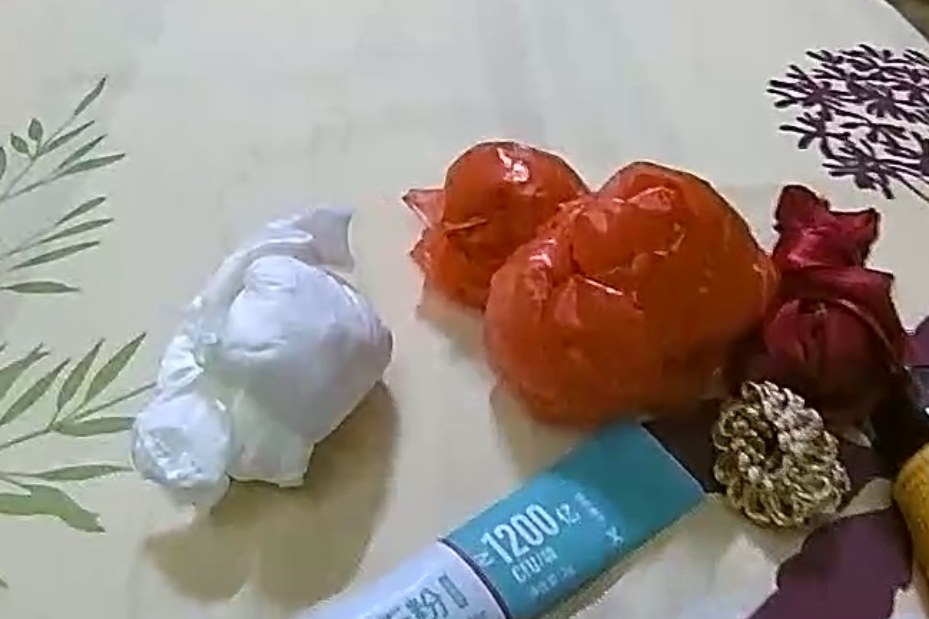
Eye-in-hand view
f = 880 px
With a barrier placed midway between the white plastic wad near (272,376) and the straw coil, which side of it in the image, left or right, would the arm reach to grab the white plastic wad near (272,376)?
left
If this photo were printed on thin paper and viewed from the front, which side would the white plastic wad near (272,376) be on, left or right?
left
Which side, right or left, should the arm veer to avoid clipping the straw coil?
left
